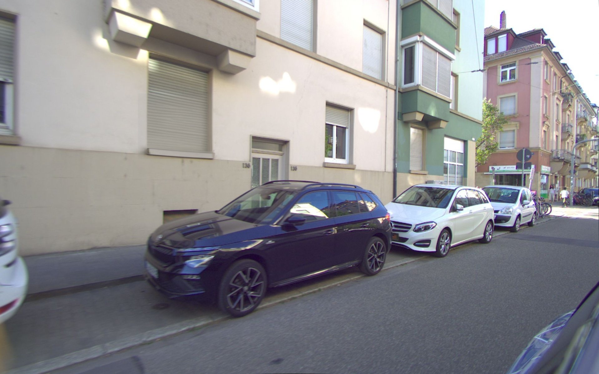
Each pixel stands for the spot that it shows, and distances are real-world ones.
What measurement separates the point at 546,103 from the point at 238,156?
34465mm

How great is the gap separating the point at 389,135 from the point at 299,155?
16.3 feet

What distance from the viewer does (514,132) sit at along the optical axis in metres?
30.8

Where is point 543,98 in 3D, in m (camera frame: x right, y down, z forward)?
(23.27, -7.69, 29.02)

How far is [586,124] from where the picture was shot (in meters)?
45.9

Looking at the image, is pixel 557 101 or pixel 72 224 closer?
pixel 72 224

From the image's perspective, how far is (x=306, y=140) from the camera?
9541 millimetres

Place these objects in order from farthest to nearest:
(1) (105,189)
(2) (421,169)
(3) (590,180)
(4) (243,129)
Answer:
(3) (590,180), (2) (421,169), (4) (243,129), (1) (105,189)

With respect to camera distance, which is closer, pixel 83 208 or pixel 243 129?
pixel 83 208

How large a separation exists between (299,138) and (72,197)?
5.81m

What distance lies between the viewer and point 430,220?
21.8 feet

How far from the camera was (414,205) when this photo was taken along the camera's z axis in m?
7.35

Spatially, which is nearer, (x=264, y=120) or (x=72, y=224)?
(x=72, y=224)

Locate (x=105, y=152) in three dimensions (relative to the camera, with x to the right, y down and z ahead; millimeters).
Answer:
(-3705, -577, 6046)

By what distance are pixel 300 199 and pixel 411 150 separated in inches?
437

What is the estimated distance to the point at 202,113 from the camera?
7.70 meters

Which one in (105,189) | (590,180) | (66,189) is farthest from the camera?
(590,180)

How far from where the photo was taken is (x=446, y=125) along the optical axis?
1583cm

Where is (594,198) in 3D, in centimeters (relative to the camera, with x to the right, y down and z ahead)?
(2535, 119, 2624)

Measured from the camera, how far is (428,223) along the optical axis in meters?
6.66

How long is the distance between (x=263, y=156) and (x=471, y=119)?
48.0 feet

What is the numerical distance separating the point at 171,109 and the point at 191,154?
219 inches

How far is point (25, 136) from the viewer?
17.3 feet
